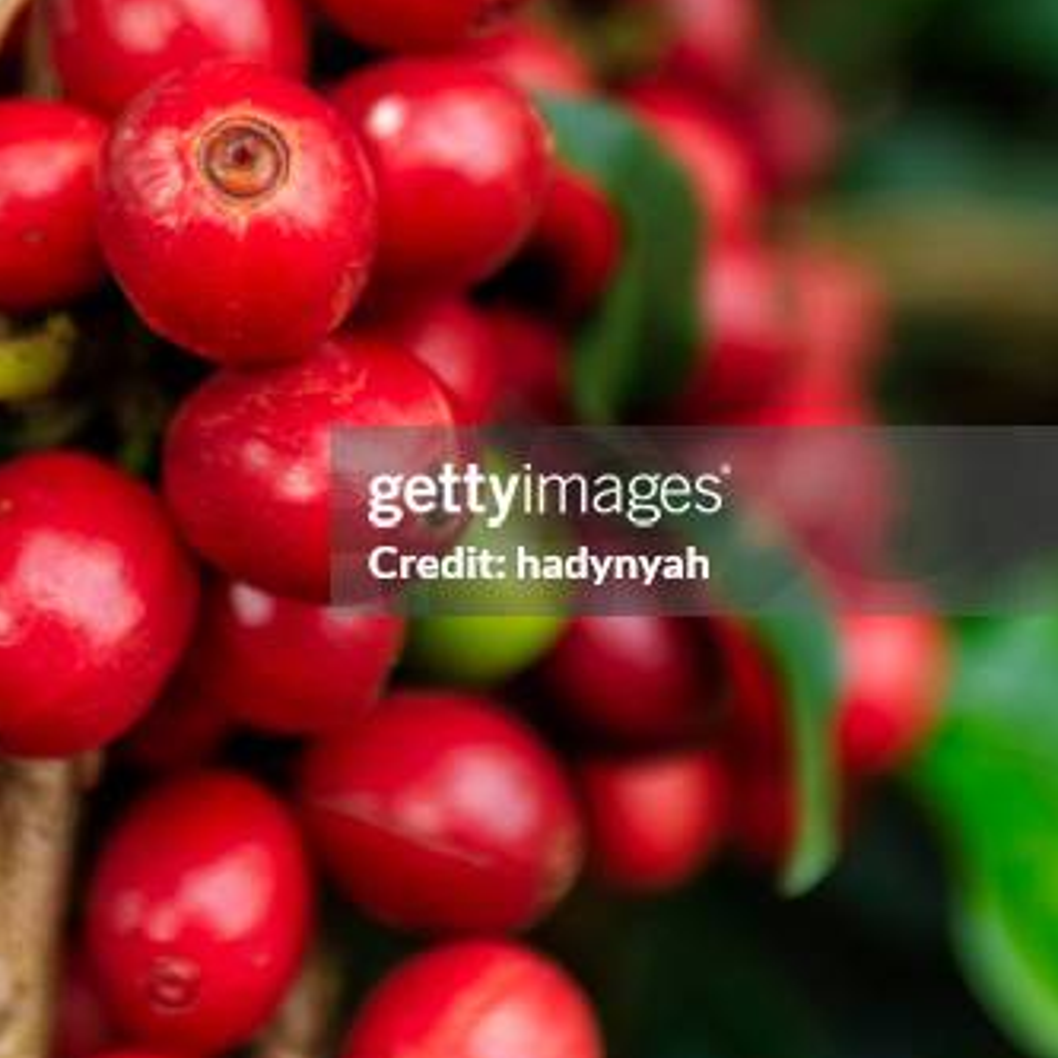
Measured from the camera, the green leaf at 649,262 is 20.6 cm away.
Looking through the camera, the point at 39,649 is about 16.5 cm away.
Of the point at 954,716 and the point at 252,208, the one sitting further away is the point at 954,716.
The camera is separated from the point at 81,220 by 17.1 cm.
